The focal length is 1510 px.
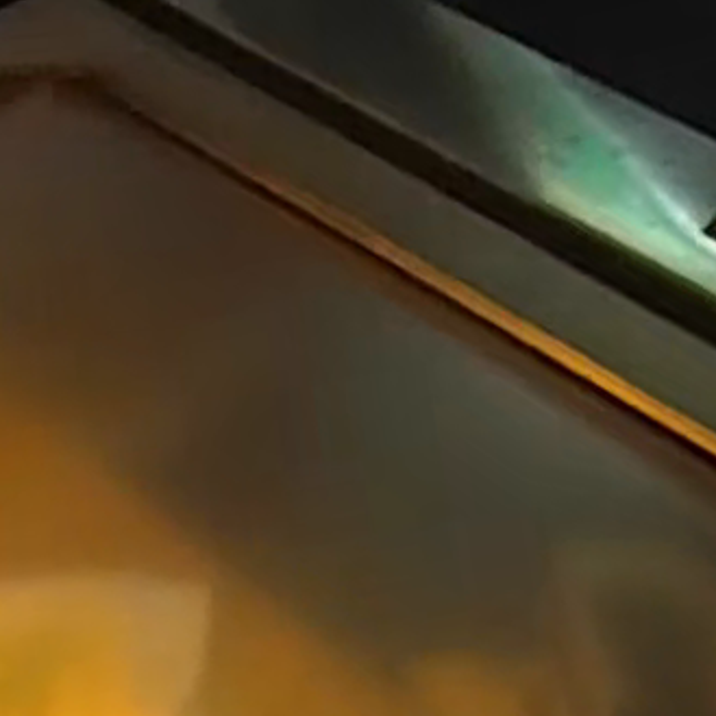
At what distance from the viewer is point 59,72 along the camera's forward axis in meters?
1.114

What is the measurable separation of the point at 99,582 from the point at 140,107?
356 millimetres

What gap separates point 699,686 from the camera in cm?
100.6

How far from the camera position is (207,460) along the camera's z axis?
1170mm

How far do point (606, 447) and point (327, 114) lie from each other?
1.025ft

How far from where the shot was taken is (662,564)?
102.5cm

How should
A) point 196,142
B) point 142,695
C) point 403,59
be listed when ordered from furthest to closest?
point 403,59 → point 196,142 → point 142,695

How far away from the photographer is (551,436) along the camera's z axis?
106.1cm

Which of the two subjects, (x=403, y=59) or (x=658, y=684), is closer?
(x=658, y=684)

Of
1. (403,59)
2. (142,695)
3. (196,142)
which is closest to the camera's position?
(142,695)

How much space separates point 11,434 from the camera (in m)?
1.159

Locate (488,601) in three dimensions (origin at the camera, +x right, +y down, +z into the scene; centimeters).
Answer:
(9.1, 17.1, 108.3)

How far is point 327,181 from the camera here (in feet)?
3.649

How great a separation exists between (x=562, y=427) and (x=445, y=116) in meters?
0.729

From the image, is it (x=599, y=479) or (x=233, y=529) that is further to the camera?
(x=233, y=529)

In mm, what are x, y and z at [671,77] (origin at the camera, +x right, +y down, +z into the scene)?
(340, -305, 1641)

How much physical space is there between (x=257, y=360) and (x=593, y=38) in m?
0.707

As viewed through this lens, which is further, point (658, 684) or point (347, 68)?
point (347, 68)

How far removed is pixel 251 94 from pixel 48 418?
0.295 meters

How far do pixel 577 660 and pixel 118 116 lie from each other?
1.685 ft

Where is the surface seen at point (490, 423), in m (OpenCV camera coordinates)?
(0.094, 0.046, 1.084)

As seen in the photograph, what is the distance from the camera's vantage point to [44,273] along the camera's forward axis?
44.90 inches

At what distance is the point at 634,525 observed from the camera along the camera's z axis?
1.033m
